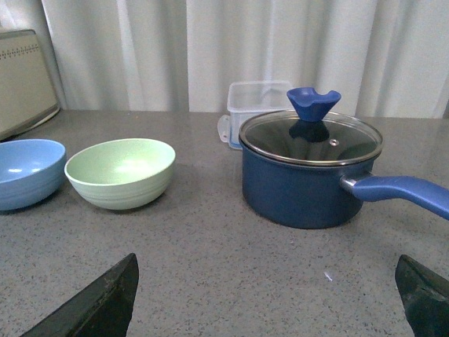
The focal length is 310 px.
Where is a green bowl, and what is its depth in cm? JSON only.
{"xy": [124, 173], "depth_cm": 44.1}
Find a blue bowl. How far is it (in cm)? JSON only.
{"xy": [21, 188], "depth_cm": 35.6}
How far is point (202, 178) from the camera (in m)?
0.458
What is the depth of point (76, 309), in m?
0.073
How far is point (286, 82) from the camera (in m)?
0.687
